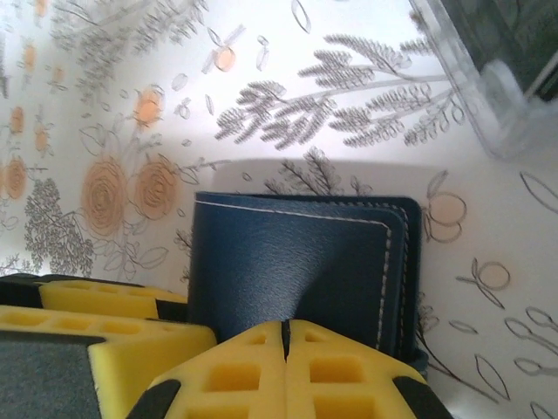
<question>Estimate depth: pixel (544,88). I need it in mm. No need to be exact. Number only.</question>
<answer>81</answer>
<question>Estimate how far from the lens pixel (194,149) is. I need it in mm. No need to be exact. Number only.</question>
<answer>142</answer>
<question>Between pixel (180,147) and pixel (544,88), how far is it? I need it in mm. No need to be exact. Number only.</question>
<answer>126</answer>
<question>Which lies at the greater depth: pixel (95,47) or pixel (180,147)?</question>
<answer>pixel (95,47)</answer>
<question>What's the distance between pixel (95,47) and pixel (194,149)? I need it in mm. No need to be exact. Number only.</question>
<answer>99</answer>
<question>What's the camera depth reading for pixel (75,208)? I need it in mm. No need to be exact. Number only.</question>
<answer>191</answer>
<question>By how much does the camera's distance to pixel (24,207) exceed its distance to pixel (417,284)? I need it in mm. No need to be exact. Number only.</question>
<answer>132</answer>
